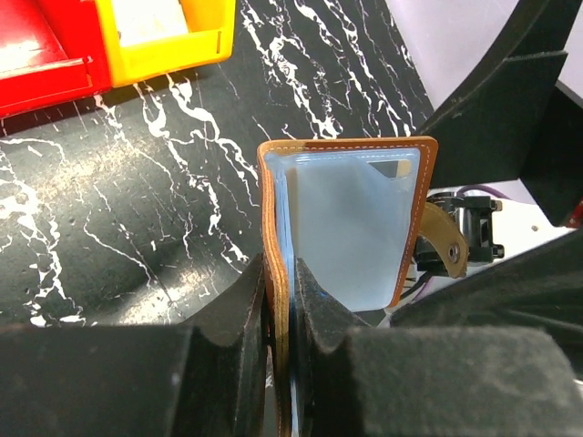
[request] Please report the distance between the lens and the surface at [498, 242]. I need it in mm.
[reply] about 344 millimetres
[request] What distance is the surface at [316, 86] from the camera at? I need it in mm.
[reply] about 446 millimetres
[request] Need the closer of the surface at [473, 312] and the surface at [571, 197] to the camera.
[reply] the surface at [473, 312]
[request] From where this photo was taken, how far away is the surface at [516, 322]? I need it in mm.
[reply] about 110 millimetres
